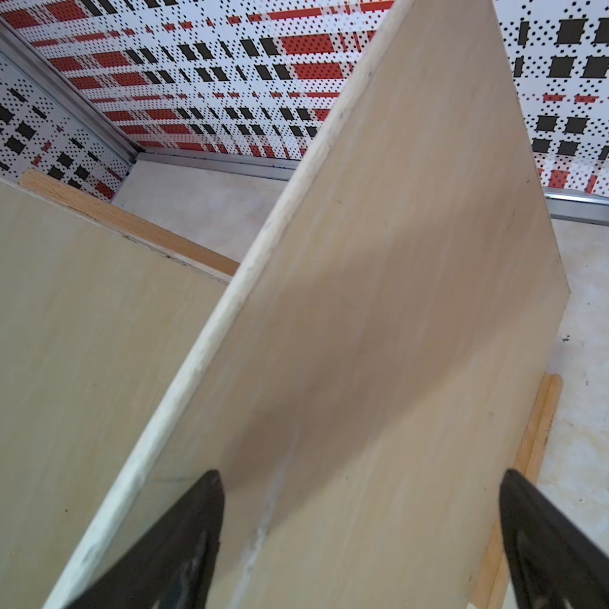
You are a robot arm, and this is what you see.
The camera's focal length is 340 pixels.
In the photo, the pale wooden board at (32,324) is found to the left of the gripper.
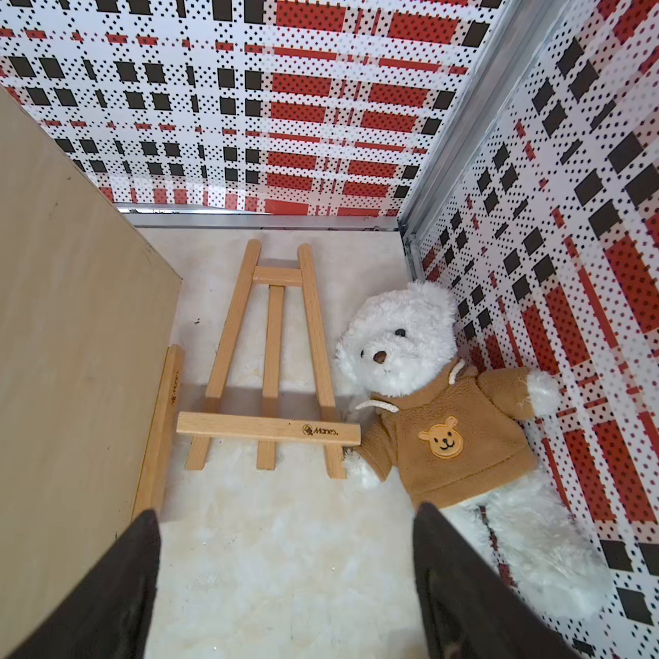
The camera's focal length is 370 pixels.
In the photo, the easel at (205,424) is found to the left of the gripper.
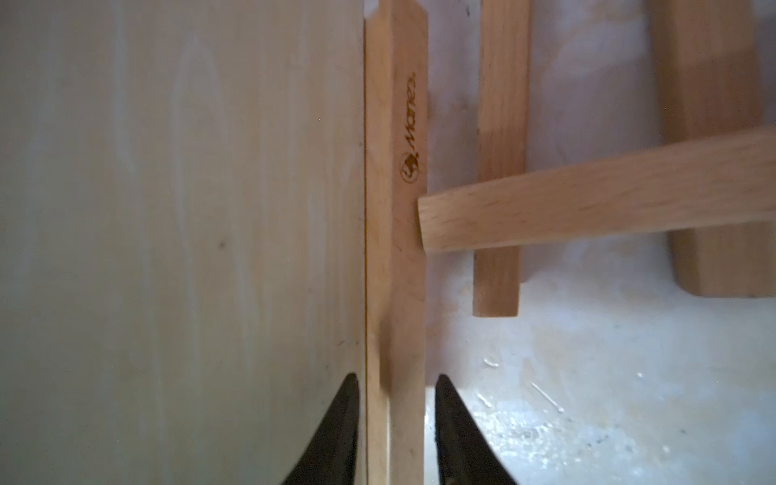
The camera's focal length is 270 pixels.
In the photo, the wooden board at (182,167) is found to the left of the gripper.
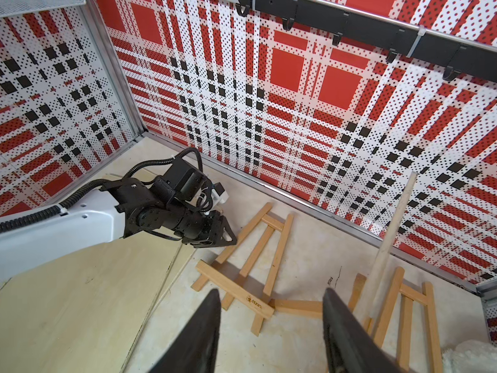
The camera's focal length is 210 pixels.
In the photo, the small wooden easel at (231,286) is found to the left of the gripper.
